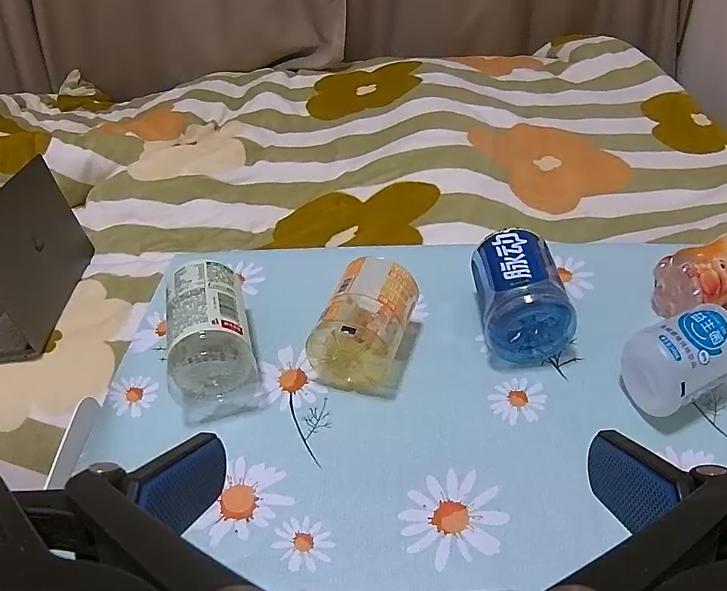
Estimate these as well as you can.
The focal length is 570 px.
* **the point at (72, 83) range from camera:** 148 centimeters
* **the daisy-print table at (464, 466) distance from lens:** 34 centimeters
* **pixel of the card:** No card in view
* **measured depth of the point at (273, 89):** 125 centimeters
